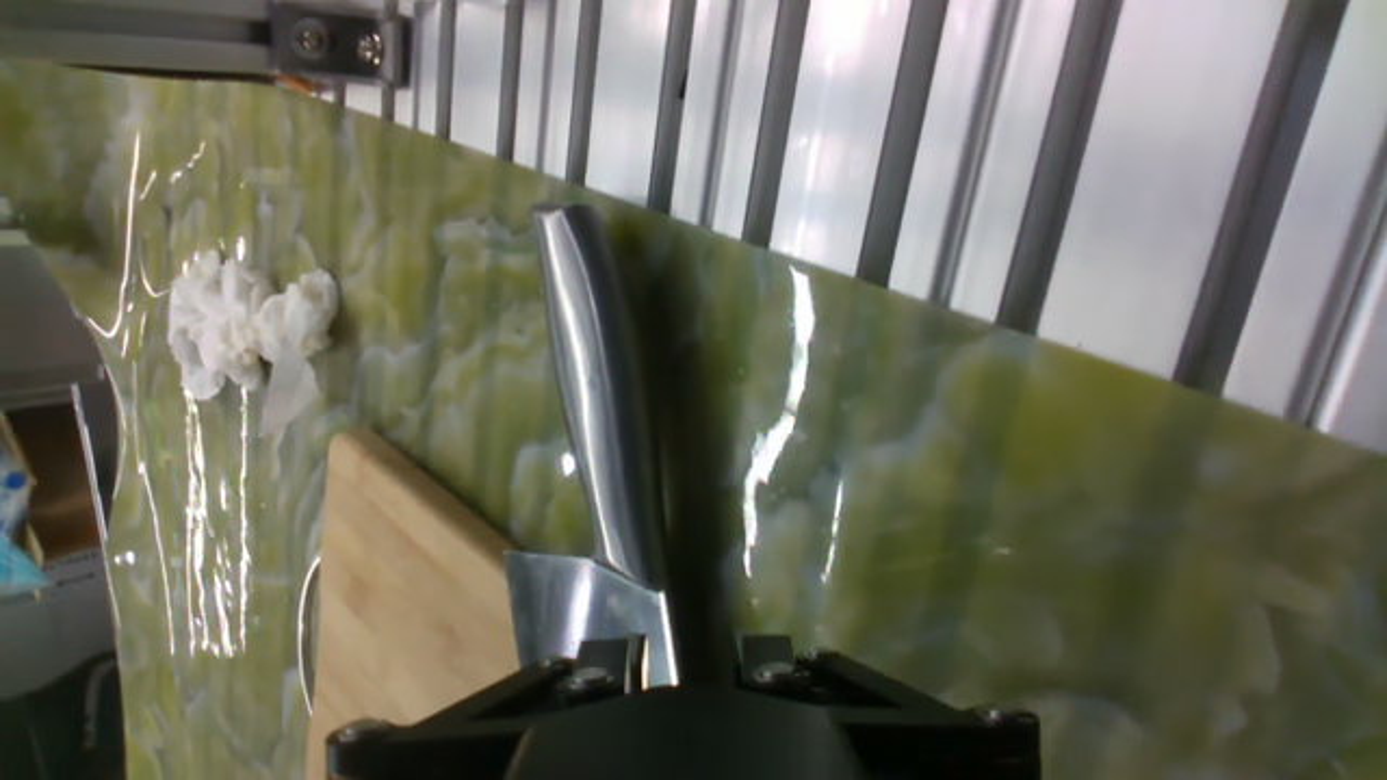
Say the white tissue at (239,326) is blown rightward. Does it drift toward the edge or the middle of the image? the middle
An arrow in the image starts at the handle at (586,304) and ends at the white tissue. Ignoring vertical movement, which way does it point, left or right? left
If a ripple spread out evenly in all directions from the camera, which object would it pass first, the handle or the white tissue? the handle
